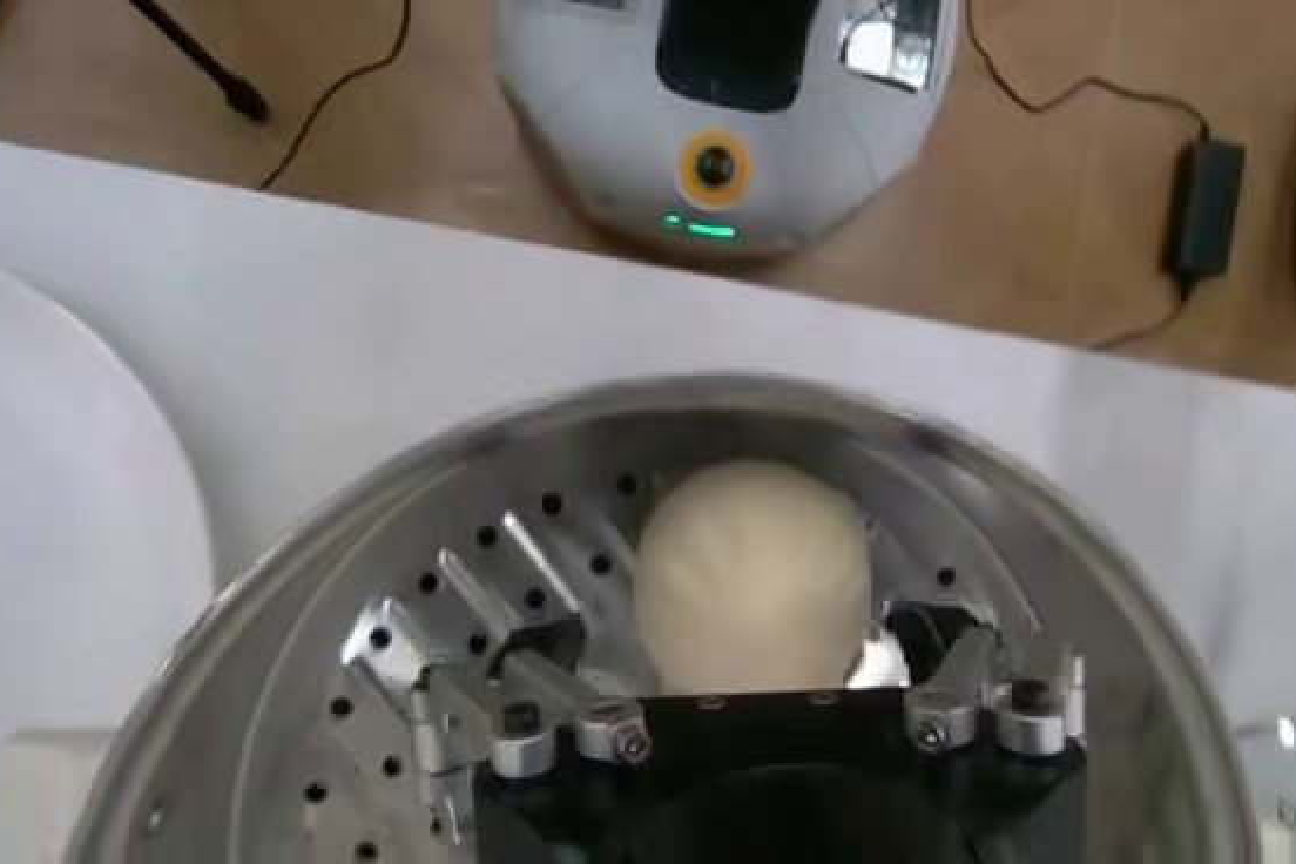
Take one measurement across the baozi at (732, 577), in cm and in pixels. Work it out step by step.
True size ~ 7.5 cm
Opposite edges: (635, 577), (869, 577)
Size in pixels = 869 - 635 = 234 px
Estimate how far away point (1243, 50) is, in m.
1.25
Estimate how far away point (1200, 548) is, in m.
0.45
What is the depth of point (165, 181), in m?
0.35
